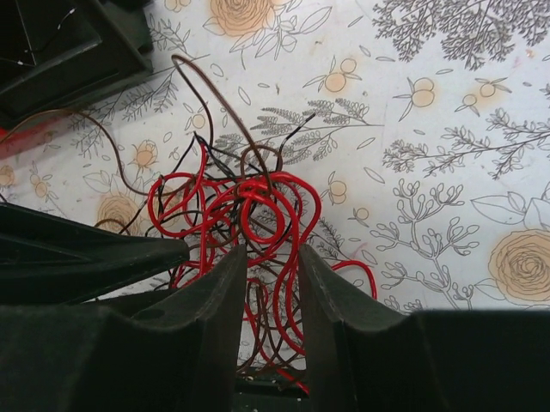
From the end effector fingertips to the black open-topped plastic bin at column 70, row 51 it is 16.1 centimetres.
